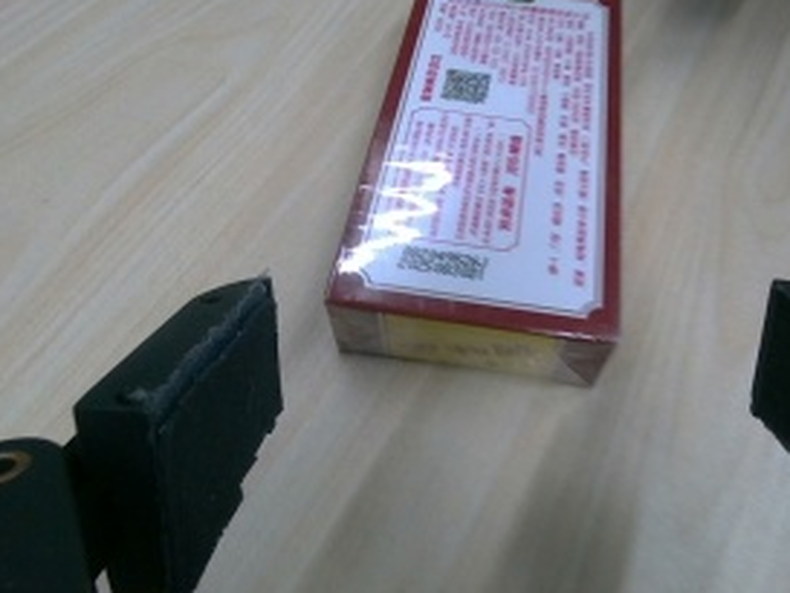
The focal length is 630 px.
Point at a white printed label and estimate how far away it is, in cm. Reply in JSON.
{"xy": [481, 227], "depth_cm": 13.5}
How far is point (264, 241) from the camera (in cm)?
15.9
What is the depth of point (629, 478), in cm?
13.2
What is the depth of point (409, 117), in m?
0.151
